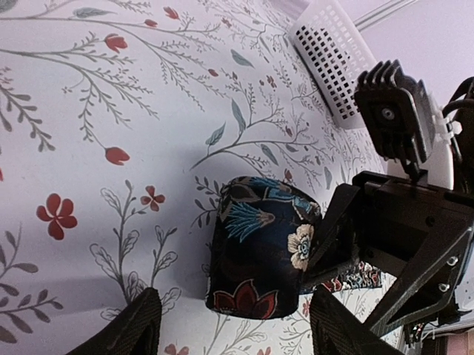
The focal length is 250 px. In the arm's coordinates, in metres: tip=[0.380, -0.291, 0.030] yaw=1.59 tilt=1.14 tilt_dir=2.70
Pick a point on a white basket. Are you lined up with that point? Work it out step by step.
White basket: at (324, 36)
Spot straight below the gripper: (230, 301)
Offset right in the picture ≈ 0.149 m
Offset up in the picture ≈ 0.337 m
Picture right, in the arm's axes = (cos(yaw), sin(yaw)) = (cos(1.59), sin(1.59)) = (-0.019, 1.000)
Picture up, in the arm's axes = (-sin(yaw), cos(yaw)) = (-1.000, -0.019)
Move = offset right × picture right + offset up × picture up = 0.149 × (-0.019, 1.000) + 0.337 × (-1.000, -0.019) = (-0.340, 0.143) m
Target = tip + move = (0.380, -0.291) + (-0.340, 0.143) = (0.040, -0.148) m
Length of the move = √((-0.340)² + 0.143²) = 0.369 m
Lined up (within 0.02 m)? 0.369 ≥ 0.02, so no
